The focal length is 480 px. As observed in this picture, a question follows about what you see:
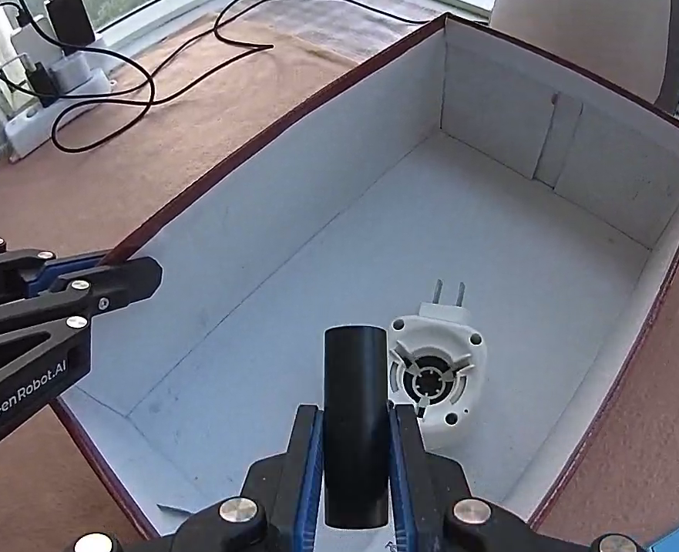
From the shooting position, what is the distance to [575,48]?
0.302 m

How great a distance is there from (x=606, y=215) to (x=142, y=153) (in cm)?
36.9

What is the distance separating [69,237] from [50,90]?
0.627ft

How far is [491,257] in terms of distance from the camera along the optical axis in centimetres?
28.6

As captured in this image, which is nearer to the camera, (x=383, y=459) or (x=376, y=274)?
(x=383, y=459)

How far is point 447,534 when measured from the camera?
0.073 meters

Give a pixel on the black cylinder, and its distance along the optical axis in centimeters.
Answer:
(354,424), 11.0 centimeters

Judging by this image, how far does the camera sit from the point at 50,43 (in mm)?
377

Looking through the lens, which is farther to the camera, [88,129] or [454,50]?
[88,129]

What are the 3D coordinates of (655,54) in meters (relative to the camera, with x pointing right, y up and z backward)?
(0.231, 0.168, -0.268)

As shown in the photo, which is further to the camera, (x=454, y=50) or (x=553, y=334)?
(x=454, y=50)

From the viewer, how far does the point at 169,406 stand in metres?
0.249

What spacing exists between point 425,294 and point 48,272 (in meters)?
0.200

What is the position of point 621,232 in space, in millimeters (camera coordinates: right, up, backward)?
(195, 32, -288)

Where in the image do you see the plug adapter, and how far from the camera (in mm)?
(438, 378), 207 mm

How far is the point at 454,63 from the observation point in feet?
0.968

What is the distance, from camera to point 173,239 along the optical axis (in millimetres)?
205

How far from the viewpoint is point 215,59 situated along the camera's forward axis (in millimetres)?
450

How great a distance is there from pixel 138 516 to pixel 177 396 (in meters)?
0.128
